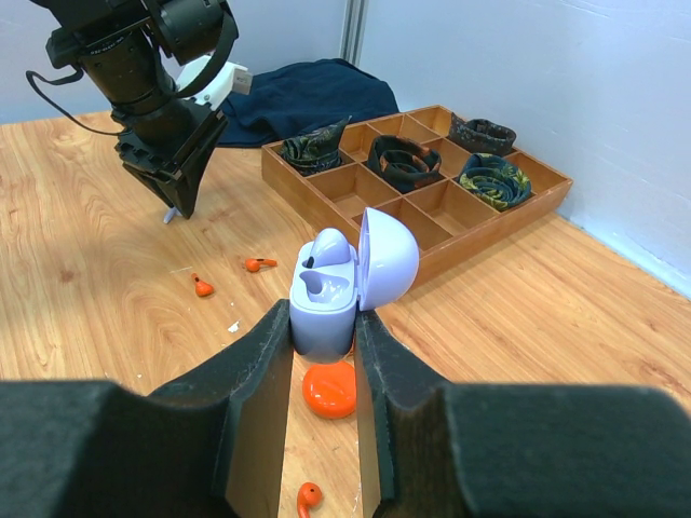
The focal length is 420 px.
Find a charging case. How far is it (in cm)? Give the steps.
Pixel: (327, 294)
Endpoints: (292, 334), (398, 222)
Size in pixels = √((398 − 292)² + (334 − 222)²) = 154 px
Actual size ≈ 4.7 cm
Depth = focal length × actual size / size in pixels = 420 × 4.7 / 154 = 12.8 cm
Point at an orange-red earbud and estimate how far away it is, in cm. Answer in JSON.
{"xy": [310, 495], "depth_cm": 28.2}
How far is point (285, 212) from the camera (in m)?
0.521
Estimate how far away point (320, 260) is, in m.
0.139
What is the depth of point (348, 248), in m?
0.143
